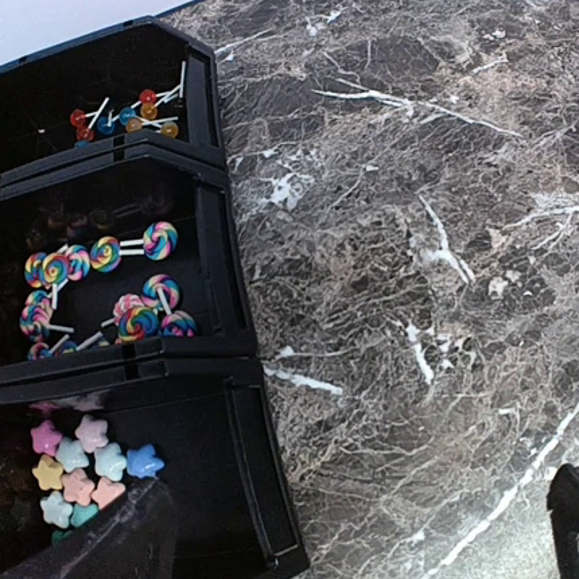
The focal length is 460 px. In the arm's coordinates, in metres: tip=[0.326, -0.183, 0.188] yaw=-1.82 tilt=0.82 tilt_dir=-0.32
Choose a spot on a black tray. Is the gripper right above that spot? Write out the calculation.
Black tray: pixel (96, 167)
Where the gripper would land: (341, 468)
Error right in the image ~ -0.142 m
Error up in the image ~ 0.154 m
Image right, in the arm's axes = (cos(yaw), sin(yaw)) = (cos(-1.82), sin(-1.82)) = (-0.247, -0.969)
Image up, in the arm's axes = (-sin(yaw), cos(yaw)) = (0.969, -0.247)
Move = error right * image right + error up * image up = -0.142 * (-0.247, -0.969) + 0.154 * (0.969, -0.247) = (0.184, 0.100) m
Goal = tip + move = (0.326, -0.183) + (0.184, 0.100) = (0.510, -0.083) m
Length of the move = sqrt(0.184**2 + 0.100**2) = 0.209 m
Lined up (within 0.02 m)? 0.209 >= 0.02, so no
